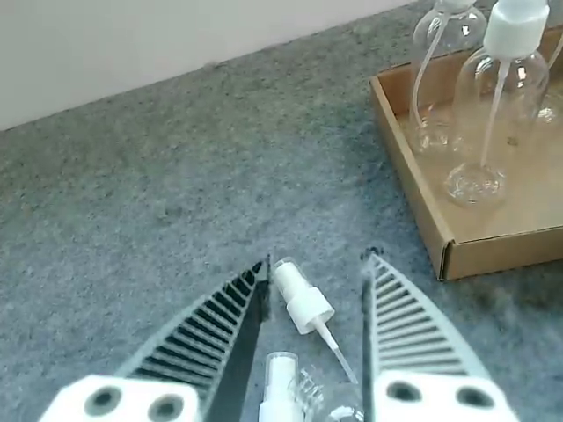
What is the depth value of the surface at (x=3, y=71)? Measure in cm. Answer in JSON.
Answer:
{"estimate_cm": 40.5}
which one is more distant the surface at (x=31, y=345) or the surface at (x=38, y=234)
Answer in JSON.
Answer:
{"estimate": "surface at (x=38, y=234)"}
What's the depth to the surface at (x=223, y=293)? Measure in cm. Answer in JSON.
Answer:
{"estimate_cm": 11.3}
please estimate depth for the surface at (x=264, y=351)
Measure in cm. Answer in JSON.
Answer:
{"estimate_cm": 22.7}
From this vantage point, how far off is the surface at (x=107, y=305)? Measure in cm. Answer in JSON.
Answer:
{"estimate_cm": 27.0}
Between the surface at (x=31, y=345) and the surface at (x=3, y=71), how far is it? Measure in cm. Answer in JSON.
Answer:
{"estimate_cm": 29.6}
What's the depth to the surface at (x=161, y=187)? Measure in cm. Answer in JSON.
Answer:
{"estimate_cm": 32.9}
